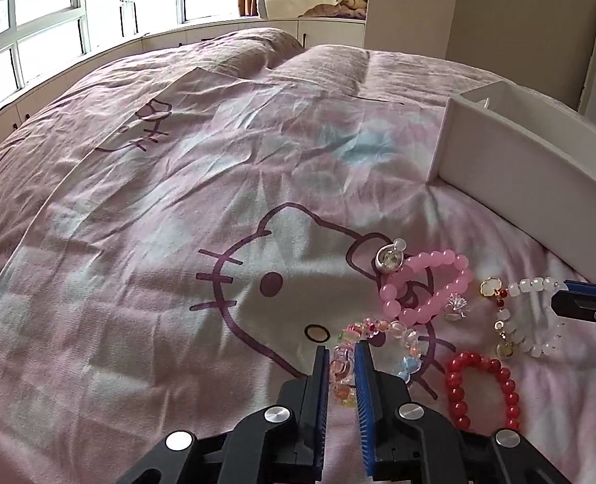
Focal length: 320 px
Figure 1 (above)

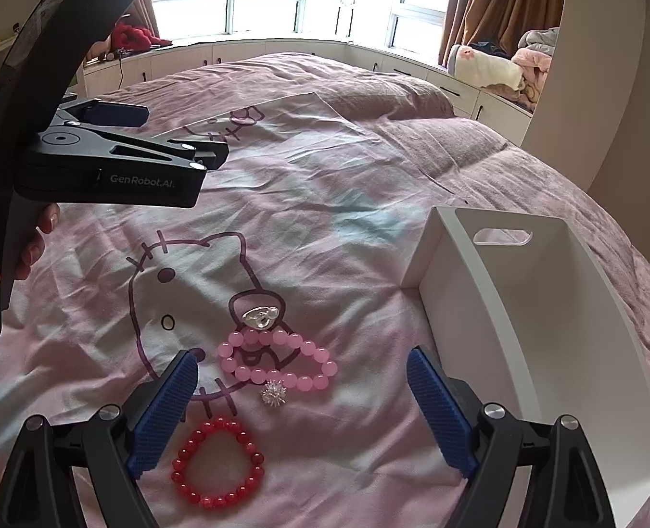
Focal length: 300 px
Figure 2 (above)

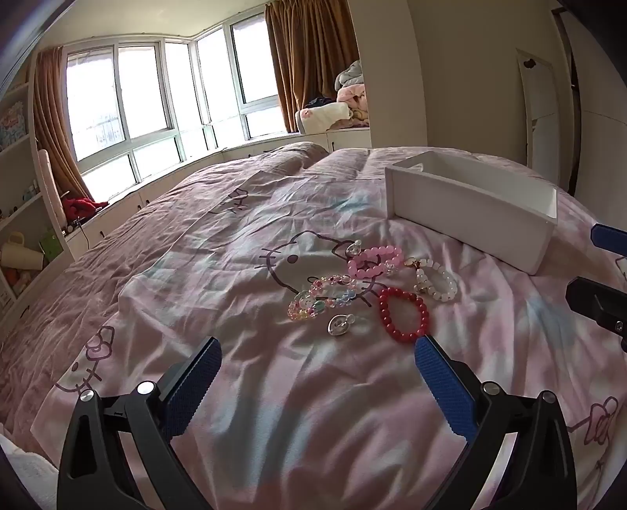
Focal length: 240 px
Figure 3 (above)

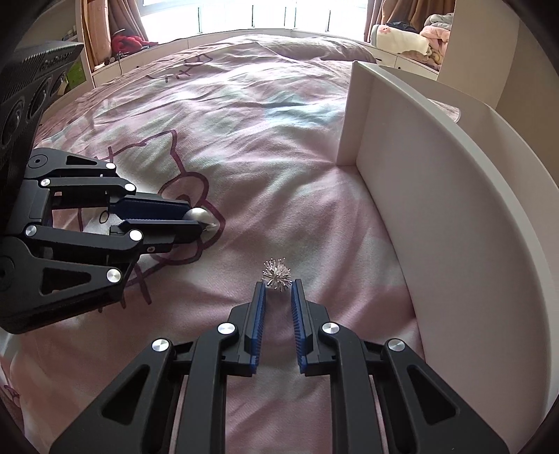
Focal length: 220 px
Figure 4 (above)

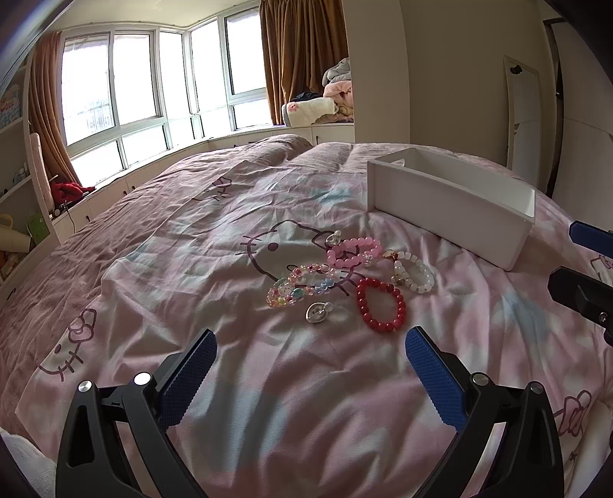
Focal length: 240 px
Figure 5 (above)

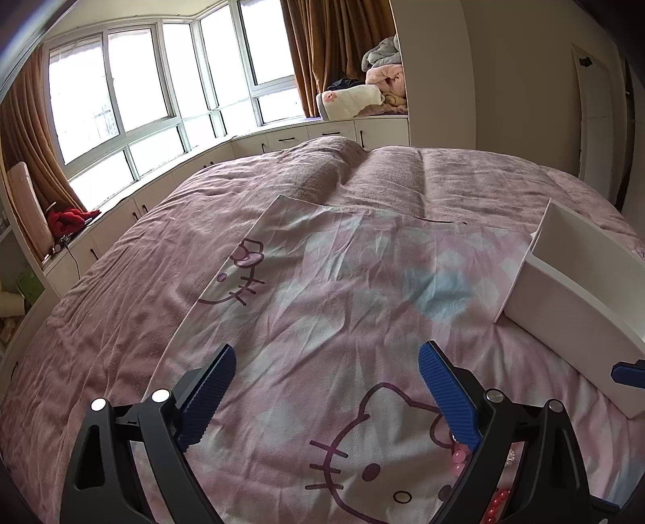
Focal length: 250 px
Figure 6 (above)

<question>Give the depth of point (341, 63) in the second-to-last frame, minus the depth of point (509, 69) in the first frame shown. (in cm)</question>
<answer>38.4 centimeters</answer>
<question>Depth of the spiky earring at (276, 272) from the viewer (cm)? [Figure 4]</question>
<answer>12.8 centimeters</answer>
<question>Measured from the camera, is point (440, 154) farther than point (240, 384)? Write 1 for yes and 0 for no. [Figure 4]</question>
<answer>0</answer>
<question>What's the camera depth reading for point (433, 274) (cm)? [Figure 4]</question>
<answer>9.4 centimeters</answer>
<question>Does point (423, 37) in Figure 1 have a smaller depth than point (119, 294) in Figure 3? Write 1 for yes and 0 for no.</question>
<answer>0</answer>
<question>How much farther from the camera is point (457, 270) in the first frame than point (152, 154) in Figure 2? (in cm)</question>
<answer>12.2 centimeters</answer>
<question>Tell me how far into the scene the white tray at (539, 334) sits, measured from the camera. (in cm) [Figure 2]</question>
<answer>25.6 centimeters</answer>
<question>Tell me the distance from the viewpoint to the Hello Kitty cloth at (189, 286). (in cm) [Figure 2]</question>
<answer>22.4 centimeters</answer>
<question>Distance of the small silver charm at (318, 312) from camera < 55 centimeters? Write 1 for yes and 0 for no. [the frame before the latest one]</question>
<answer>1</answer>
